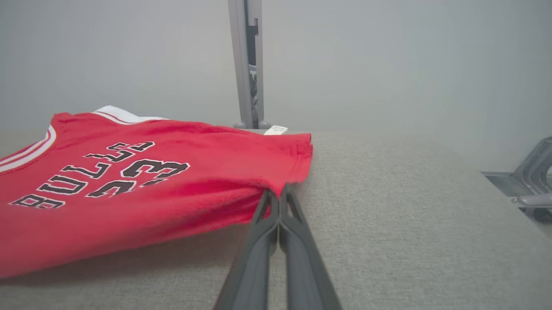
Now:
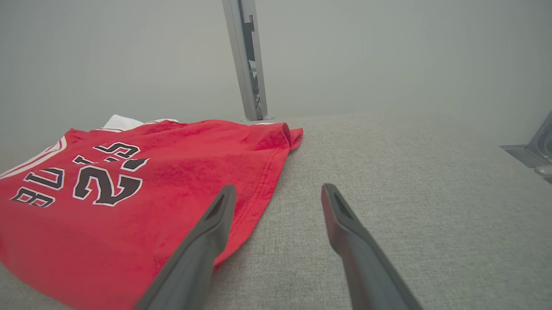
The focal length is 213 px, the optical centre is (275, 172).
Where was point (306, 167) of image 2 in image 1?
[300, 190]
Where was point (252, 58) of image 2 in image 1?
[254, 62]
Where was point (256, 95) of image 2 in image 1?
[253, 97]
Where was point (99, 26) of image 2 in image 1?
[95, 12]
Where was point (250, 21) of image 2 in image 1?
[254, 25]
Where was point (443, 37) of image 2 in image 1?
[444, 62]
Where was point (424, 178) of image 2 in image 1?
[417, 213]
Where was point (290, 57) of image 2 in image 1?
[291, 65]
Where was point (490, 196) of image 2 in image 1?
[480, 239]
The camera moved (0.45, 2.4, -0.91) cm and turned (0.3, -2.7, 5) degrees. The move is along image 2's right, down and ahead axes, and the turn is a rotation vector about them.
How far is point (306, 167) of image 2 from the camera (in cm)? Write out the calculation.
Match in image 1: (300, 190)
Lens distortion: small
Corrected for the turn = (300, 190) rotated by (-0.3, 2.7, -5) degrees = (312, 189)
Shift in y = 189 − 167 = 22 px
Pixels from centre = 189 − 172 = 17 px
Depth = (focal length × move down − pixels from centre × move ahead) ÷ shift = (213 × 2.4 − 17 × (-0.91)) ÷ 22 = (511.2 − (-15.47)) ÷ 22 = 526.67 ÷ 22 = 23.9 cm
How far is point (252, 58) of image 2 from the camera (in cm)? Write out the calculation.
Match in image 1: (254, 62)
Lens distortion: small
Corrected for the turn = (254, 62) rotated by (-0.3, 2.7, -5) degrees = (255, 66)
Shift in y = 66 − 58 = 8 px, too small to triangulate
Estimated depth ≈ 56.5 cm
